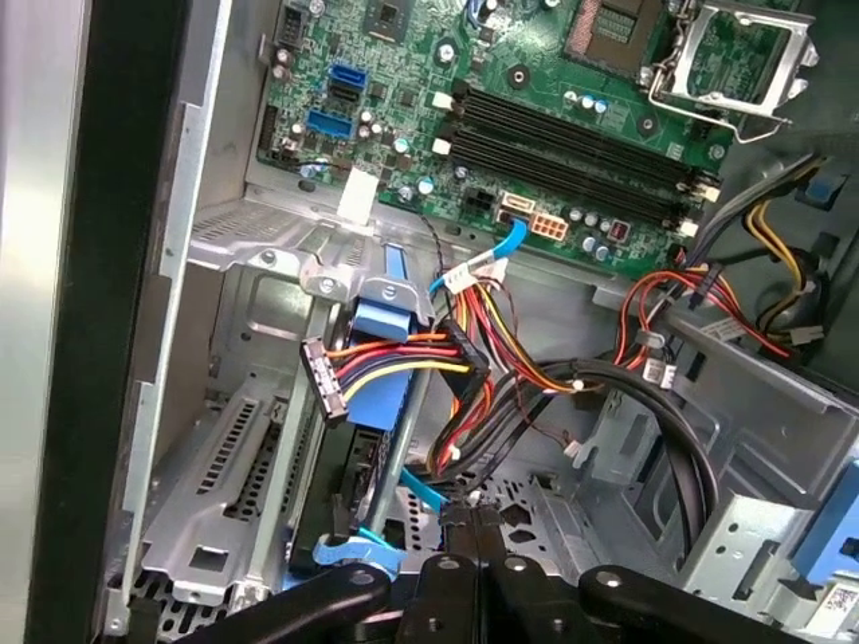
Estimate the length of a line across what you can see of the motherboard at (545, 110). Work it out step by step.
Real span ≈ 24.9 cm
Opposite edges: (274, 36), (722, 159)
Span in the image = sqrt((722 - 274)^2 + (159 - 36)^2) = 465 px
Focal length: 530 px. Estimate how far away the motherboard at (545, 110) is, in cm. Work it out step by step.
Distance from the camera = focal length * real span / span in the image = 530 * 24.9 / 465 = 28.4 cm
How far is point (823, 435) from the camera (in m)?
0.20
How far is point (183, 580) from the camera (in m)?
0.19
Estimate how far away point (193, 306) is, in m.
0.26
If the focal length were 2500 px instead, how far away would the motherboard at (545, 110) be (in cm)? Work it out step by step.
Distance from the camera = focal length * real span / span in the image = 2500 * 24.9 / 465 = 133.9 cm
